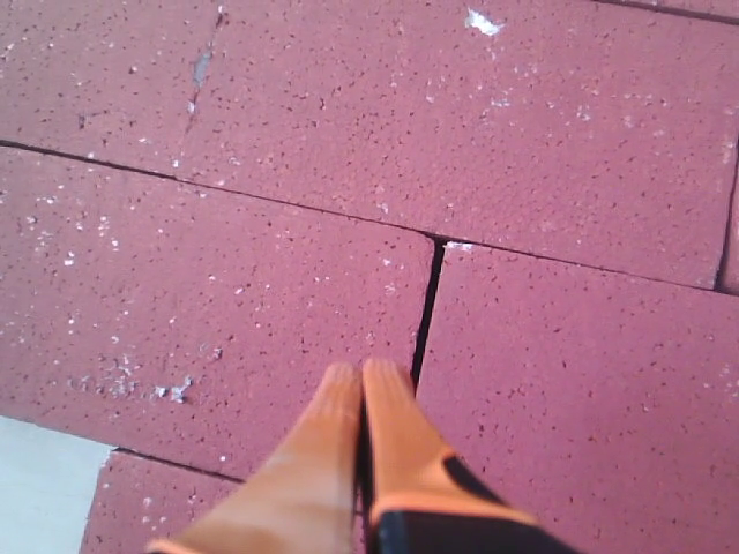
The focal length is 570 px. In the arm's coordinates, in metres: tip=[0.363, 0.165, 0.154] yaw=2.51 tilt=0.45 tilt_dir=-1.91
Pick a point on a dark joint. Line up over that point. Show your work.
Dark joint: at (427, 300)
Where the gripper would land: (399, 349)
Error right in the image ≈ 0.012 m
Error up in the image ≈ 0.020 m
Image right, in the arm's axes = (cos(yaw), sin(yaw)) = (cos(2.51), sin(2.51)) = (-0.807, 0.590)
Image up, in the arm's axes = (-sin(yaw), cos(yaw)) = (-0.590, -0.807)
Move = error right × image right + error up × image up = 0.012 × (-0.807, 0.590) + 0.020 × (-0.590, -0.807) = (-0.021, -0.009) m
New position = tip + move = (0.363, 0.165) + (-0.021, -0.009) = (0.342, 0.156) m
Distance to move = √((-0.021)² + (-0.009)²) = 0.023 m
Lined up to begin with (within 0.02 m)? 0.023 ≥ 0.02, so no
